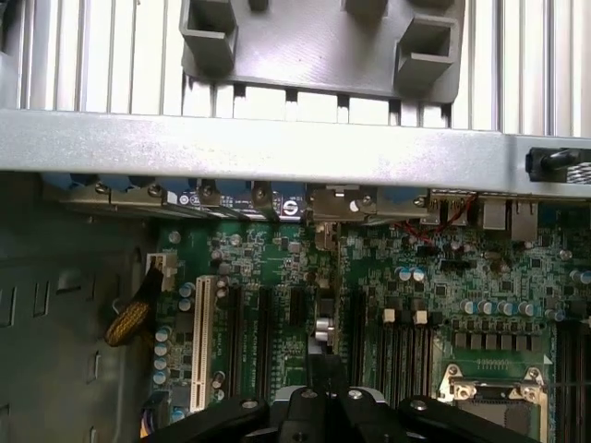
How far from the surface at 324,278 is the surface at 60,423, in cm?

Around 15.8 cm, point to point.

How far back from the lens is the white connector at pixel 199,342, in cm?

The camera is 23.4 cm from the white connector at pixel 199,342.

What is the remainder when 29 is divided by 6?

5

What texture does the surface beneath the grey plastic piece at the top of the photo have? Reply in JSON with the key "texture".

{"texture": "ridged"}

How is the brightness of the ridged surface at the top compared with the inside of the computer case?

Much brighter

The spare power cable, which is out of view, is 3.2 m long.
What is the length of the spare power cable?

3.2 m

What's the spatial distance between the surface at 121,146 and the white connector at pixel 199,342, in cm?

Roughly 16.9 cm.

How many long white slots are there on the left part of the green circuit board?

There is one long white slot.

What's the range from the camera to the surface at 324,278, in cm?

Roughly 24.3 cm.

